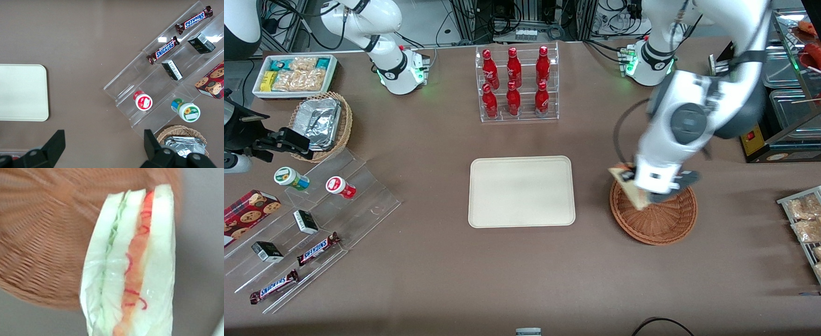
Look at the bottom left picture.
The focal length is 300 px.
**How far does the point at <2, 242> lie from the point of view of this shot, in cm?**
Approximately 42.8 centimeters

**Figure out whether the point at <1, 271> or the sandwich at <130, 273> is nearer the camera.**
The sandwich at <130, 273>

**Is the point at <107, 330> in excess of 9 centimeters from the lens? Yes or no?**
Yes

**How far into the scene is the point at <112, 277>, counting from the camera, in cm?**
Approximately 15.3 centimeters

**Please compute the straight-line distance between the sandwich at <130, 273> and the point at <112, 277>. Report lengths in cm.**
Approximately 0.9 centimeters

